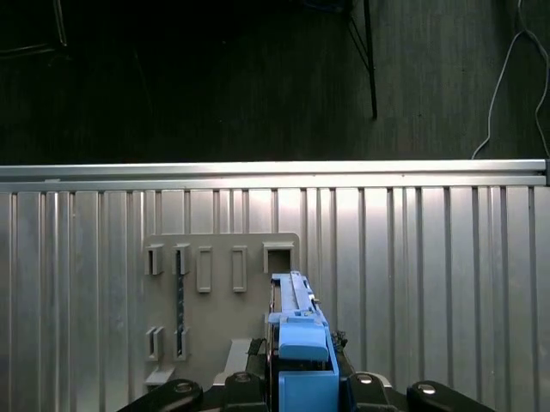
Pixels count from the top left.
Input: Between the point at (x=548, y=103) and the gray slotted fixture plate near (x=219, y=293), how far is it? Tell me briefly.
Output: Somewhere around 1431 millimeters.
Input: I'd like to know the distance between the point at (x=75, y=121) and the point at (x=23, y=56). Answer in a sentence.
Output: I'd say 322 millimeters.
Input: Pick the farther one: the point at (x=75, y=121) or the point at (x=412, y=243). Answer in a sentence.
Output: The point at (x=75, y=121) lies farther out.
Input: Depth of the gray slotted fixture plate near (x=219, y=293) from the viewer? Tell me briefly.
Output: Estimated at 449 millimeters.
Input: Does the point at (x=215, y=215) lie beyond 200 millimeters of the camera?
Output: Yep
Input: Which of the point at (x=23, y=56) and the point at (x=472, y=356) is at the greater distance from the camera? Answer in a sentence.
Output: The point at (x=23, y=56) is more distant.
